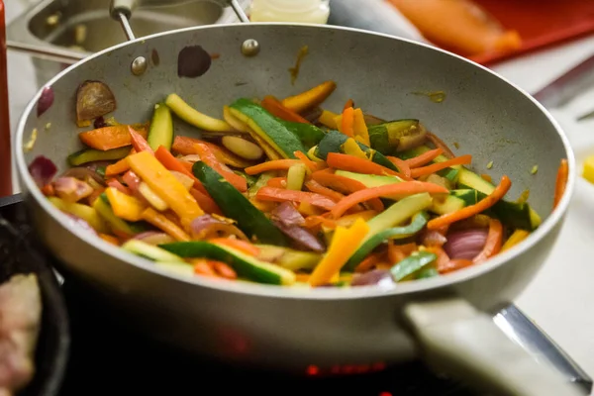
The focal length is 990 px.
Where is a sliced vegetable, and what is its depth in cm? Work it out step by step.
Location: (235, 261)
Edges: (161, 245), (294, 280)
Size in the image = sqrt((294 - 161)^2 + (280 - 245)^2) = 138 px
Physical size: about 7.0 cm
Depth = focal length * physical size / size in the image = 990 * 7.0 / 138 = 50.2 cm
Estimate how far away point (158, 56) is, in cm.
64.0
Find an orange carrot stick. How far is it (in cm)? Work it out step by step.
Location: (385, 193)
Edges: (332, 209), (445, 188)
Size in the image = sqrt((445 - 332)^2 + (209 - 188)^2) = 115 px
Physical size: about 6.7 cm
Depth = focal length * physical size / size in the image = 990 * 6.7 / 115 = 57.7 cm
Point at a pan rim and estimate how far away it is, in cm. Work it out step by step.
Location: (306, 291)
Edges: (17, 172), (559, 220)
Size in the image = sqrt((559 - 17)^2 + (220 - 172)^2) = 544 px
Physical size: about 24.5 cm
Depth = focal length * physical size / size in the image = 990 * 24.5 / 544 = 44.6 cm
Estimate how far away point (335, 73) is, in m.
0.68
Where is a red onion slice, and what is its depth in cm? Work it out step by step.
Location: (301, 237)
Edges: (272, 221), (325, 250)
Size in the image = sqrt((325 - 272)^2 + (250 - 221)^2) = 60 px
Physical size: about 3.4 cm
Depth = focal length * physical size / size in the image = 990 * 3.4 / 60 = 56.1 cm
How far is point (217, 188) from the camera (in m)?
0.57
